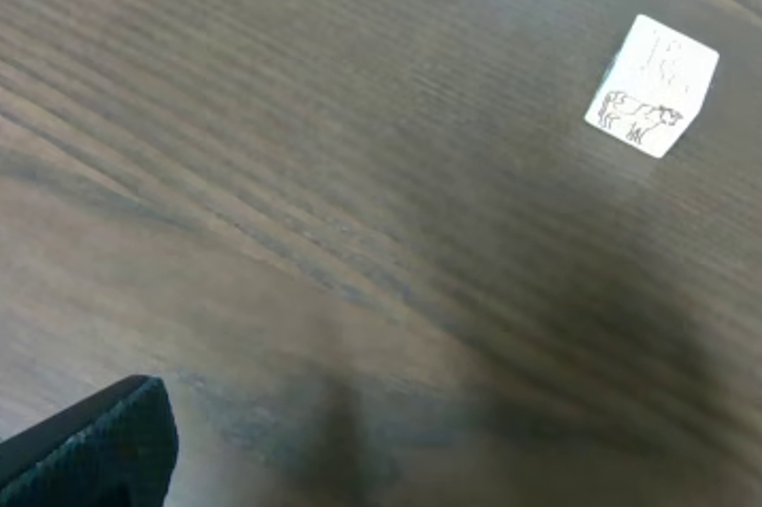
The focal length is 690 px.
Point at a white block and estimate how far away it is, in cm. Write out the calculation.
Location: (656, 82)
Edge pixels: (628, 141), (681, 34)
Size in pixels = √((681 - 628)² + (141 - 34)²) = 119 px
Actual size ≈ 3.9 cm
Depth = focal length × actual size / size in pixels = 690 × 3.9 / 119 = 22.6 cm
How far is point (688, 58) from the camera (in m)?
0.224
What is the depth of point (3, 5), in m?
0.214
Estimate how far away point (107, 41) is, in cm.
21.6
